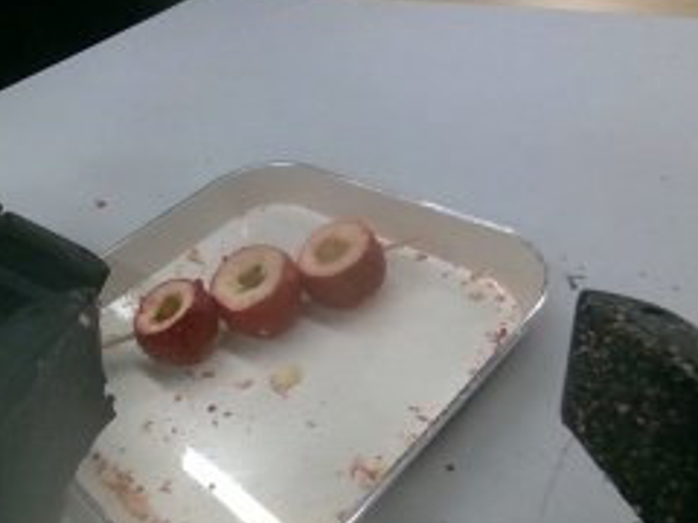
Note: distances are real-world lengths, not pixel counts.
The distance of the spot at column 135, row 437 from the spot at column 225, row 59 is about 12.8 in.
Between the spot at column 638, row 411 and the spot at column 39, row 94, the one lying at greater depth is the spot at column 39, row 94.
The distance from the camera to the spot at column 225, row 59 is 17.5 in.
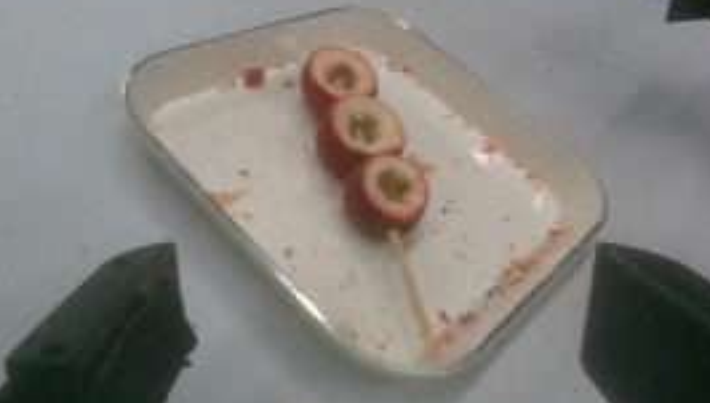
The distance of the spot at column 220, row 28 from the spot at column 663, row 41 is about 12.9 in.
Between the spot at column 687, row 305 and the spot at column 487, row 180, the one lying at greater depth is the spot at column 487, row 180.
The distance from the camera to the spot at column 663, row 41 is 16.9 in.
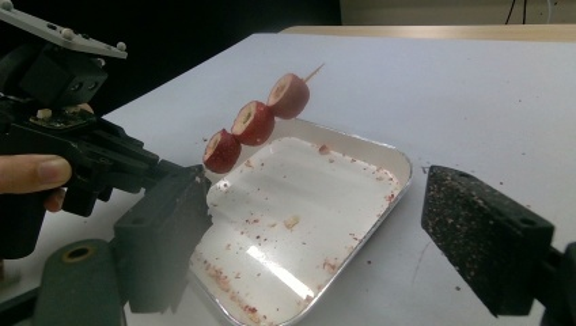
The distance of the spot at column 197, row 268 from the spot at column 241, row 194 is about 2.5 in.
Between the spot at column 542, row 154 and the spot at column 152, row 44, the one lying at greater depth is the spot at column 152, row 44.
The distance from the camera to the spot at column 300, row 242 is 7.3 in.
